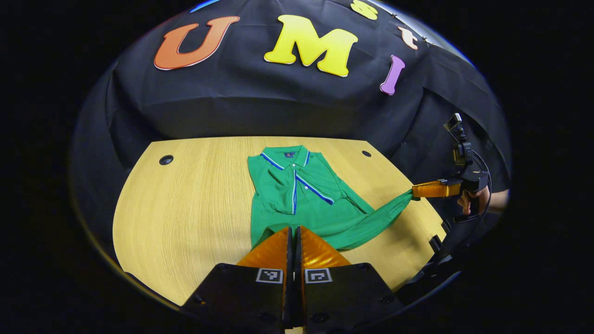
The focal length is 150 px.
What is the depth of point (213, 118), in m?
0.445
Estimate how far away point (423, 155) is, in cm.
67.4
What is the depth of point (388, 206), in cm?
25.2
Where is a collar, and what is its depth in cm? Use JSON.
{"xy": [273, 153], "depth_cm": 44.6}
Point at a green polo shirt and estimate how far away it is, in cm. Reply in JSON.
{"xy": [304, 197], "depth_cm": 33.9}
